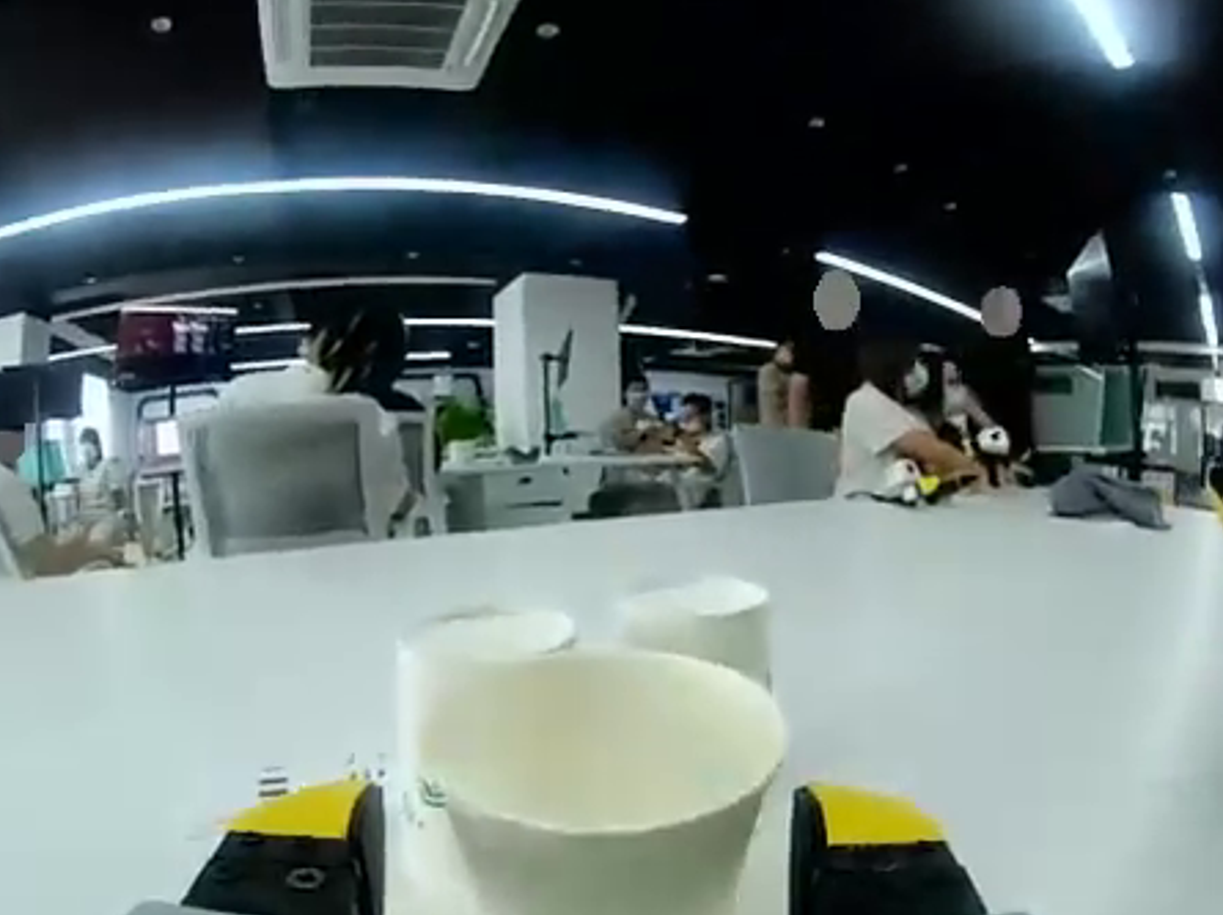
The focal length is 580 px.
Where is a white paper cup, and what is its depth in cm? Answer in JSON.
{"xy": [713, 616], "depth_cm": 17.0}
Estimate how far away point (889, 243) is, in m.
3.877
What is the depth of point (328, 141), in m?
2.512
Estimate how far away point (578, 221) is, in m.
4.070
